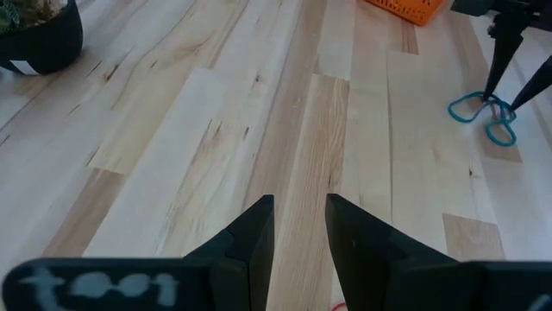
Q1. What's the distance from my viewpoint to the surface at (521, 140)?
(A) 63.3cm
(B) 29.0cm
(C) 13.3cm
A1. B

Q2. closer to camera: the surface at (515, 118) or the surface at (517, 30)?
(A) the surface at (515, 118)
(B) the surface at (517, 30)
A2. B

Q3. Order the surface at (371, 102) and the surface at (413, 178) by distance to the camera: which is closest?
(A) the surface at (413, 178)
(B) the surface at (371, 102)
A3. A

